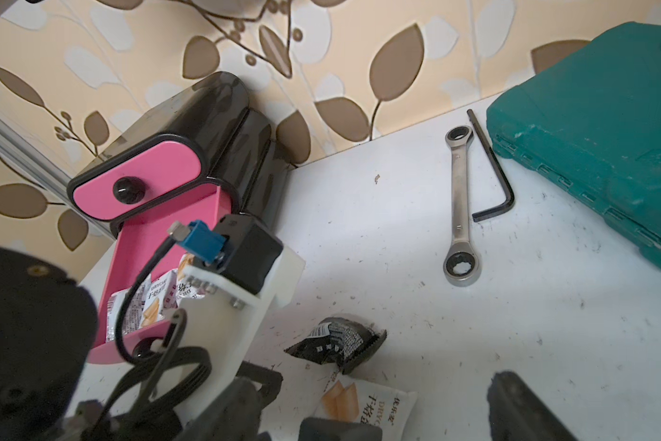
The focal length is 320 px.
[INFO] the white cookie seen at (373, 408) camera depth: 0.251 m.
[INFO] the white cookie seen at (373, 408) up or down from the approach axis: Down.
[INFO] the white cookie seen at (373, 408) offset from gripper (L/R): 0.003 m right.
